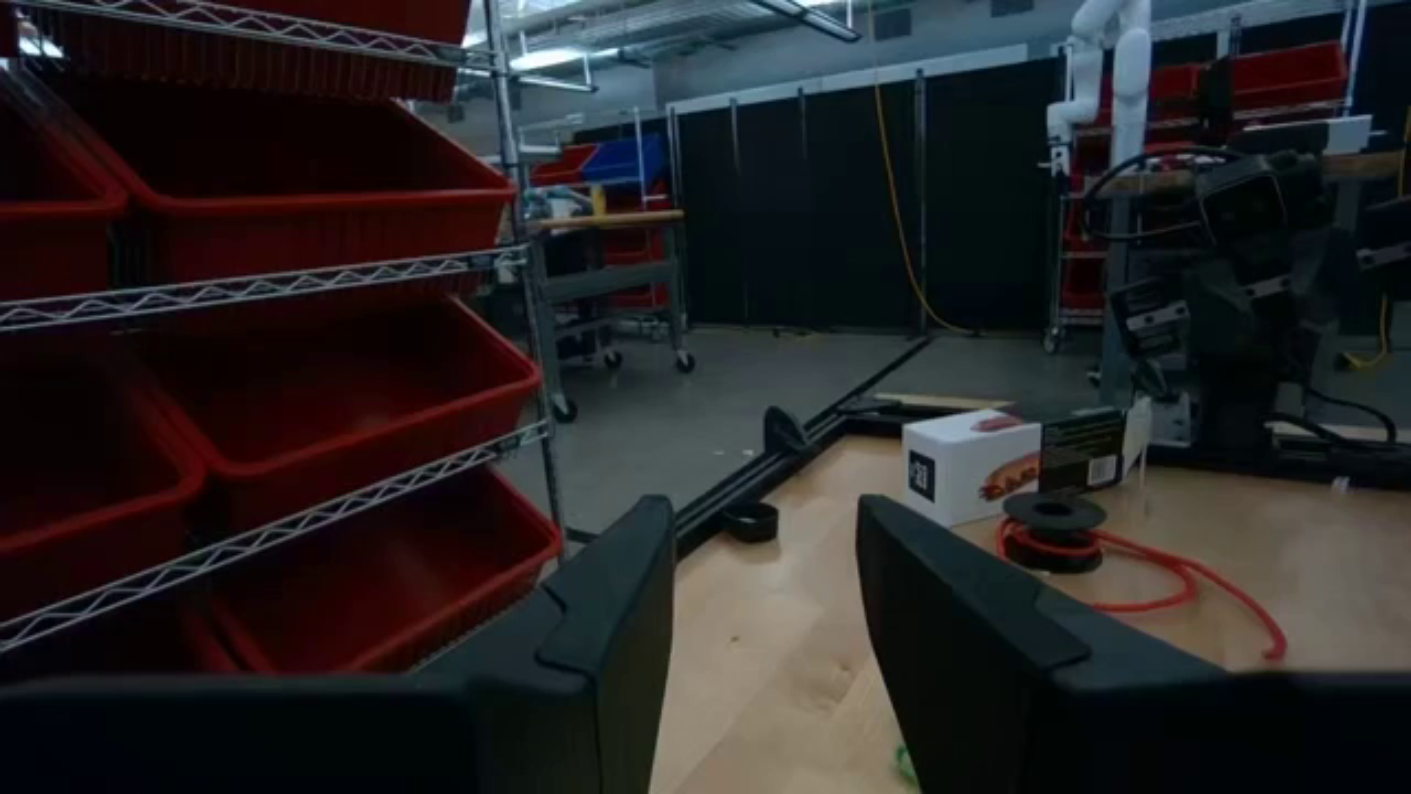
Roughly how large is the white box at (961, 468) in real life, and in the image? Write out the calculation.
True span ≈ 10.6 cm
Edges: (907, 471), (1040, 464)
Span in the image = √((1040 - 907)² + (471 - 464)²) = 133 px
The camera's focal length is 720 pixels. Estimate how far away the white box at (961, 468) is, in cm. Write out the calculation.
Distance from the camera = focal length × true span / span in the image = 720 × 10.6 / 133 = 57.4 cm
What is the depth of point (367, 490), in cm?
106.4
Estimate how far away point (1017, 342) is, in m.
3.931
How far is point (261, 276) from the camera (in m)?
0.917
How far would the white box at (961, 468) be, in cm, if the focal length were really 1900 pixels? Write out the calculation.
Distance from the camera = focal length × true span / span in the image = 1900 × 10.6 / 133 = 151.4 cm
